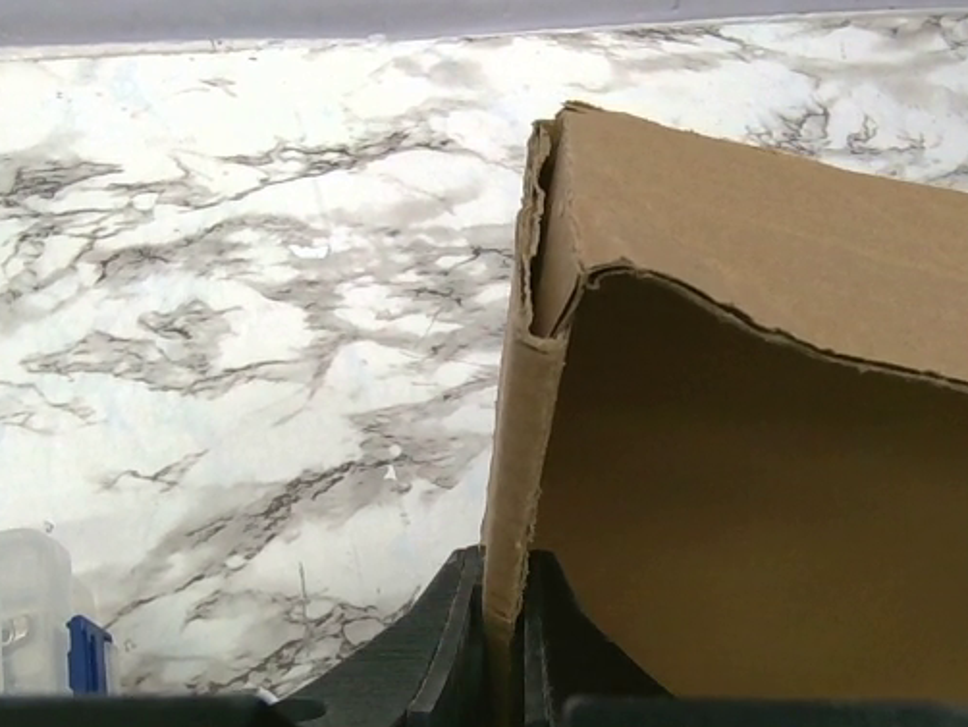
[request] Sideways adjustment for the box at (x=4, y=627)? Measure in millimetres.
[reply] Left: 150 millimetres
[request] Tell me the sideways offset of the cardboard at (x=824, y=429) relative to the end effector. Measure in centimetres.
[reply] Right: 7.1 centimetres
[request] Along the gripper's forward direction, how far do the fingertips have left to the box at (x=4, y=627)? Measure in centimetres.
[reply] 2.4 centimetres
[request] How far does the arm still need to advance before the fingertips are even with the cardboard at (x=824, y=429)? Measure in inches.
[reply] 1.4 inches
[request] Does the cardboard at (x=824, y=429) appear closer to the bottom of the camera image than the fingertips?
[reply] No
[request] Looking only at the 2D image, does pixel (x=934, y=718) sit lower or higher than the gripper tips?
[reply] Lower
